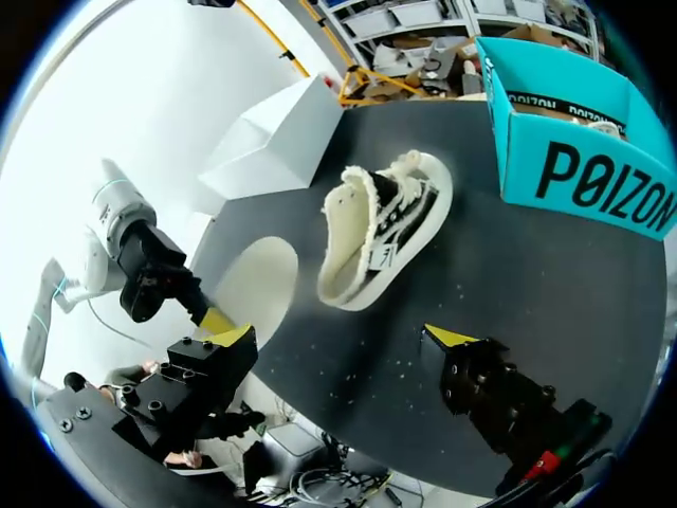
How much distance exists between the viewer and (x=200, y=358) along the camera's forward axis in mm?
66

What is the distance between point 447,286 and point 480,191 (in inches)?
6.09

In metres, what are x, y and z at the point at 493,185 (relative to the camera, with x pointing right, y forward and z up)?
(0.230, 0.269, 0.099)

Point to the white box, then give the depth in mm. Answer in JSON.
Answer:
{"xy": [277, 143], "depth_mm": 387}

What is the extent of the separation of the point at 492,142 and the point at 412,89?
5.676 ft

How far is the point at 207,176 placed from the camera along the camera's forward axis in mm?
536

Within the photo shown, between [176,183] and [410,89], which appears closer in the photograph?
[176,183]

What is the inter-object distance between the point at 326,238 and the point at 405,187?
183mm

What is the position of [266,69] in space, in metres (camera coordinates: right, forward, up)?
(-0.665, 1.420, 1.628)

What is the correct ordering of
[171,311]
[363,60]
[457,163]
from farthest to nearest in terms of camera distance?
[363,60]
[171,311]
[457,163]

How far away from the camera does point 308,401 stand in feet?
0.932

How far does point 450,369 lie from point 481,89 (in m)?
1.797

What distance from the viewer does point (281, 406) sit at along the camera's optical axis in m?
1.043

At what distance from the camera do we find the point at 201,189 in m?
1.322

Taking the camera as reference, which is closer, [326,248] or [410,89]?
[326,248]

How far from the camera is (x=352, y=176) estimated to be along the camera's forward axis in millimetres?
230

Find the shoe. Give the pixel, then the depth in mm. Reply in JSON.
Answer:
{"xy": [383, 227], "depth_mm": 240}

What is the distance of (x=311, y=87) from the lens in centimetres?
43.2

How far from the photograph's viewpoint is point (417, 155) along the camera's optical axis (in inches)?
10.09
